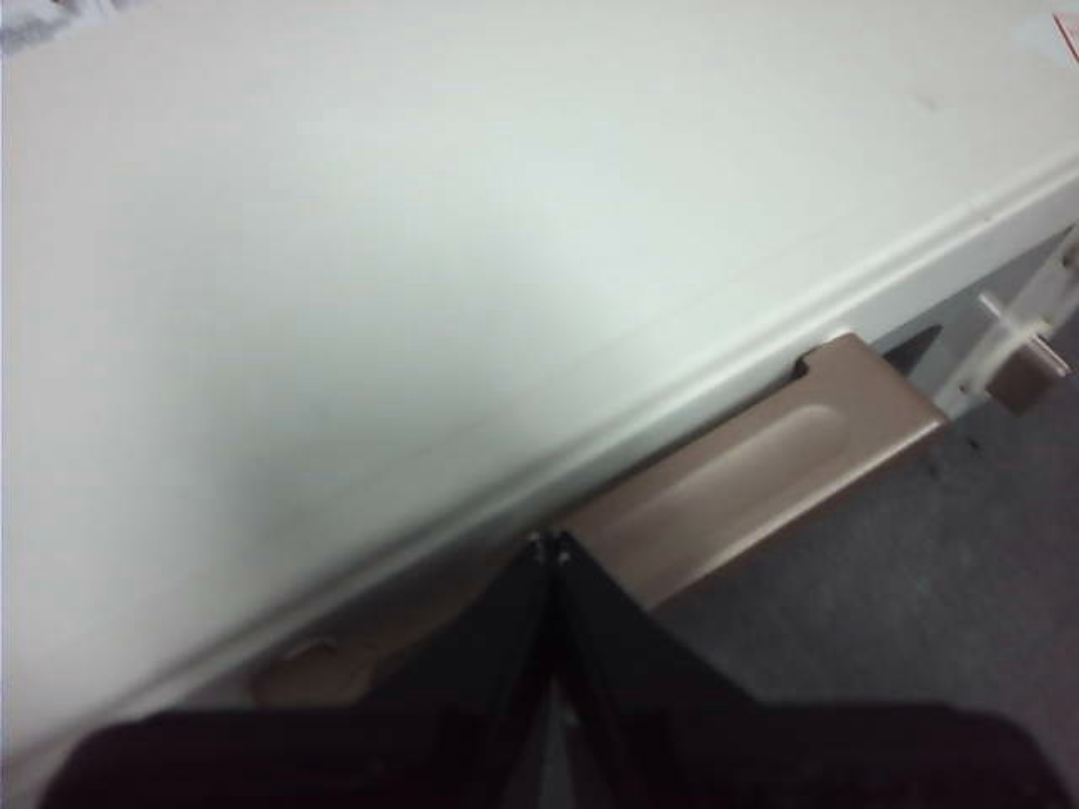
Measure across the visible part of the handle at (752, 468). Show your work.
True span ≈ 2.2 cm
Edges: (723, 424), (789, 523)
Span in the image = sqrt((789 - 723)^2 + (523 - 424)^2) = 119 px
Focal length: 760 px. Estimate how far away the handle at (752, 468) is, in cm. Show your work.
Distance = focal length * true span / span in the image = 760 * 2.2 / 119 = 14.1 cm
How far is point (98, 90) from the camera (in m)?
0.191
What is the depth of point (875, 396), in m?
0.146
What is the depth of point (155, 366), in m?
0.150
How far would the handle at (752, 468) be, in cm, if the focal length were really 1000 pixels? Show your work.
Distance = focal length * true span / span in the image = 1000 * 2.2 / 119 = 18.5 cm
